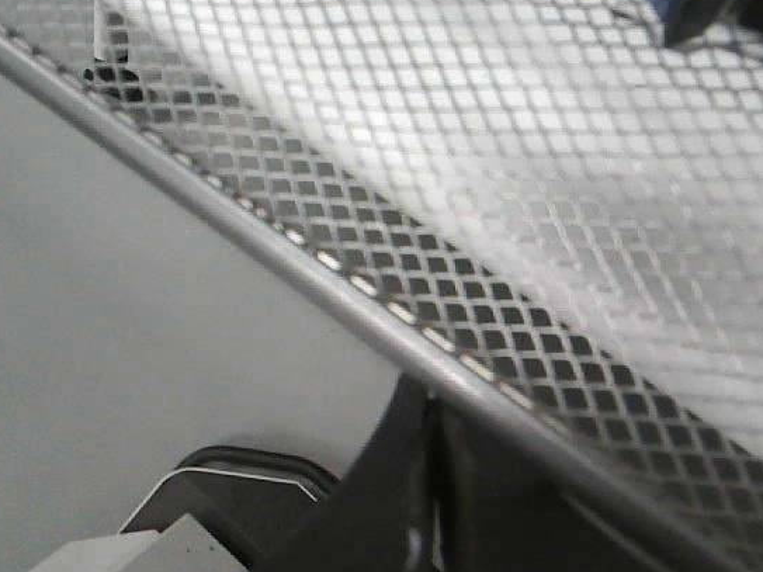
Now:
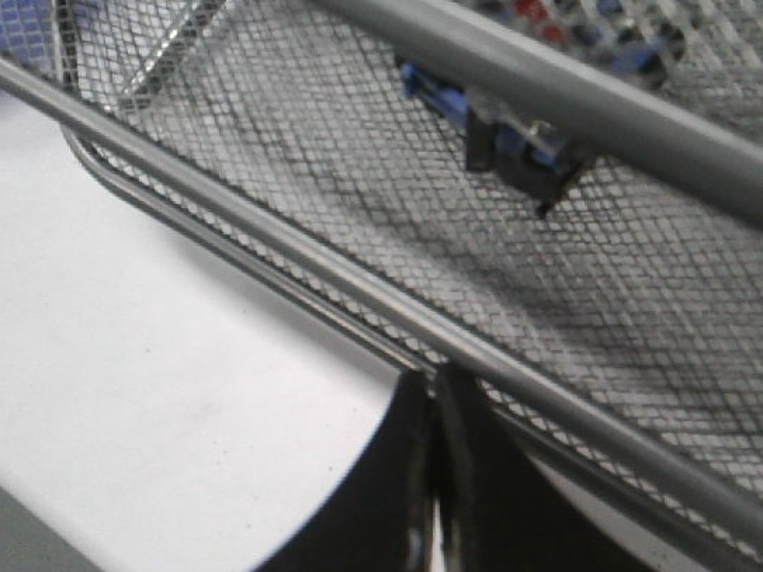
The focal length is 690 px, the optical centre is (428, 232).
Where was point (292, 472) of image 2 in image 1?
[533, 94]
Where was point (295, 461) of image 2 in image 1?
[535, 84]
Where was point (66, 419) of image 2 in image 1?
[305, 48]
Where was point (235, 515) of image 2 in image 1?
[478, 129]
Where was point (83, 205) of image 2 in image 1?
out of view
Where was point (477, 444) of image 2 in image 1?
on the gripper
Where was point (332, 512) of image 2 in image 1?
on the gripper
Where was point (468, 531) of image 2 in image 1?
on the gripper
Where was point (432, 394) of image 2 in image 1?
on the gripper
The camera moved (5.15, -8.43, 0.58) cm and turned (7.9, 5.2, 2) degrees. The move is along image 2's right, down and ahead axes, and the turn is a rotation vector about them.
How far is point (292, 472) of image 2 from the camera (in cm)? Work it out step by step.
In image 1: (533, 94)
Lens distortion: small
Without the rotation = (533, 94) rotated by (-7.9, -5.2, -2) degrees = (465, 189)
Parallax in y = 189 - 472 = -283 px
Pixels from centre = 189 - 232 = -43 px
Depth = (focal length * move down - pixels from centre * move ahead) / parallax = (690 * (-8.43) - (-43) * 0.58) / (-283) = (-5816.7 - (-24.94)) / (-283) = -5791.76 / (-283) = 20.5 cm
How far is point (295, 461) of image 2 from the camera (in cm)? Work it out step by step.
In image 1: (535, 84)
Lens distortion: small
Without the rotation = (535, 84) rotated by (-7.9, -5.2, -2) degrees = (467, 180)
Parallax in y = 180 - 461 = -281 px
Pixels from centre = 180 - 232 = -52 px
Depth = (focal length * move down - pixels from centre * move ahead) / parallax = (690 * (-8.43) - (-52) * 0.58) / (-281) = (-5816.7 - (-30.16)) / (-281) = -5786.54 / (-281) = 20.6 cm
